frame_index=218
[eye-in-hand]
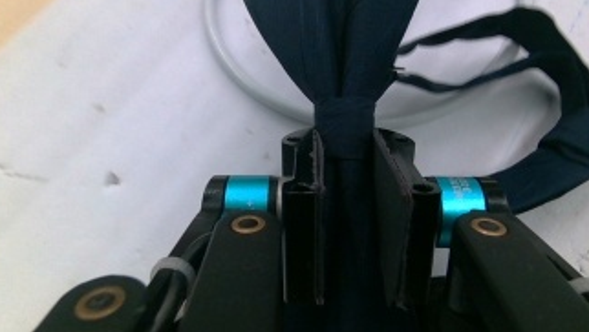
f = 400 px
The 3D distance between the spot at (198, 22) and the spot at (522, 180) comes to 14 cm.
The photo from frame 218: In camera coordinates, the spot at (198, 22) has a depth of 17 cm.
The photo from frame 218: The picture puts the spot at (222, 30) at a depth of 17 cm.
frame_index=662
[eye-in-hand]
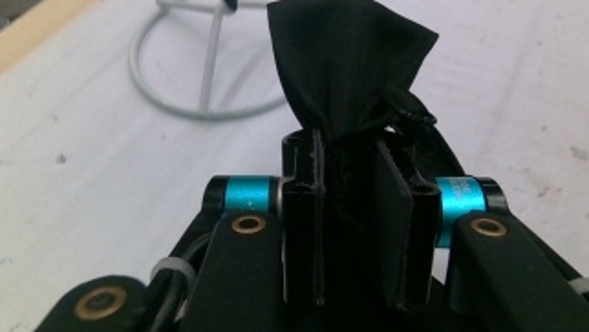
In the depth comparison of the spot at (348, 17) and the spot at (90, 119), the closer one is the spot at (348, 17).
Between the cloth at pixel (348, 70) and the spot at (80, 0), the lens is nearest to the cloth at pixel (348, 70).
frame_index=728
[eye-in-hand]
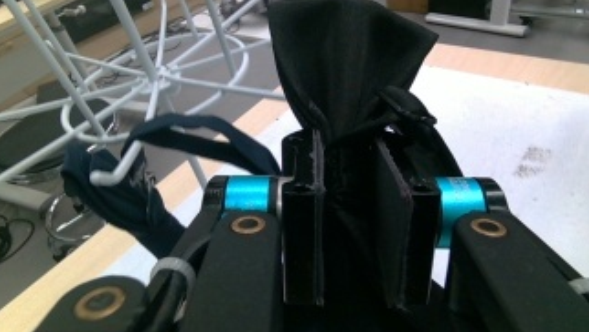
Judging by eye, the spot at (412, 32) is 10 cm from the camera.
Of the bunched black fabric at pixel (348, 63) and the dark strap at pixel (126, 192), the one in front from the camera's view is the bunched black fabric.
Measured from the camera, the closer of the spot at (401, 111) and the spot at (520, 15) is the spot at (401, 111).
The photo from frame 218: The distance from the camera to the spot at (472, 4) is 16 cm.
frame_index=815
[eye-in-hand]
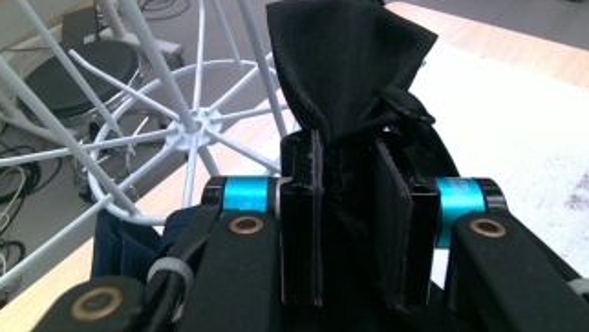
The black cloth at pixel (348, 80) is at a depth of 9 cm.
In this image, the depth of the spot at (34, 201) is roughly 135 cm.
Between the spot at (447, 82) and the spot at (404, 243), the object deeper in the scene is the spot at (447, 82).
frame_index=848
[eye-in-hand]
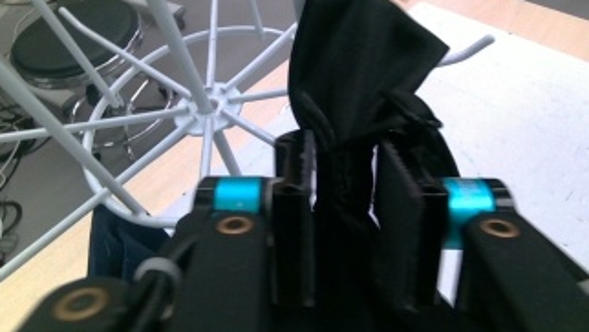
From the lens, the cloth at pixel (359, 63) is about 9 cm away.
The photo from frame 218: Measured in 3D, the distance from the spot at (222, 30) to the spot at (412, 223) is 13 cm.
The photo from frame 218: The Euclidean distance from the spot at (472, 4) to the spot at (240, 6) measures 10 cm.
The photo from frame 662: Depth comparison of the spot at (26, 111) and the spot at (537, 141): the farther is the spot at (26, 111).
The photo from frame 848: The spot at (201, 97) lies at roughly 15 cm from the camera.
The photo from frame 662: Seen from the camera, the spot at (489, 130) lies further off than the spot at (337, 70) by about 13 cm.
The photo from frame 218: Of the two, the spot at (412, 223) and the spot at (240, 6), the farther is the spot at (240, 6).
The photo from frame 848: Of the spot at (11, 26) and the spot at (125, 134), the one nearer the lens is the spot at (125, 134).
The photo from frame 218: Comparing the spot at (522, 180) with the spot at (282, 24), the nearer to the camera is the spot at (282, 24).
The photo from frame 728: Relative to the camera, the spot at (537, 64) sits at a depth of 54 cm.
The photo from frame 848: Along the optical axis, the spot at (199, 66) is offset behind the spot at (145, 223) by 138 cm.
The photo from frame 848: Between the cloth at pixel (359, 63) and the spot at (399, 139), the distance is 2 cm.
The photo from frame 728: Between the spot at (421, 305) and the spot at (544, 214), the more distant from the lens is the spot at (544, 214).
